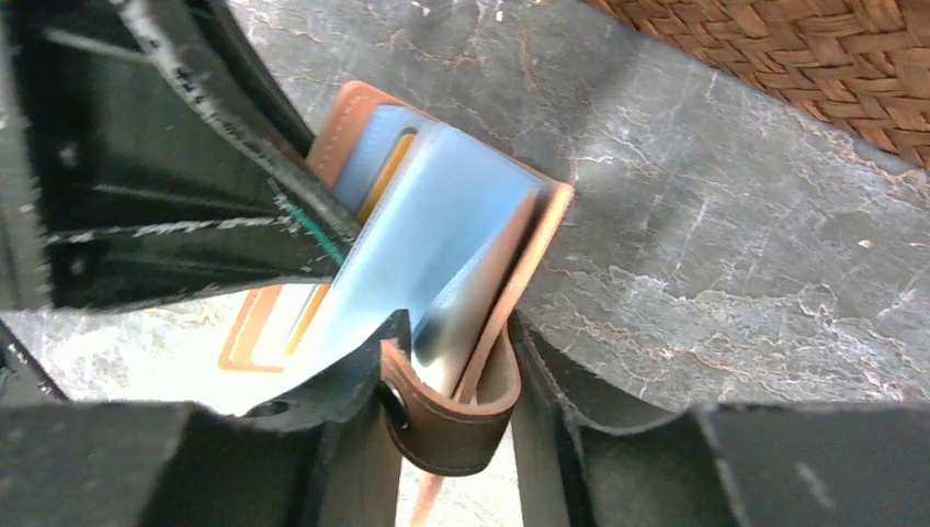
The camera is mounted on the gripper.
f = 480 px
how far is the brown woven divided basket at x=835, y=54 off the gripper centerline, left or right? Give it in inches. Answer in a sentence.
To line the gripper up with the brown woven divided basket at x=835, y=54, it needs to move 4 inches right.
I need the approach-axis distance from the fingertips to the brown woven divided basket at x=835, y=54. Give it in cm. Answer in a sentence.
Looking down the gripper's axis, the fingertips are behind the brown woven divided basket at x=835, y=54 by 3 centimeters.
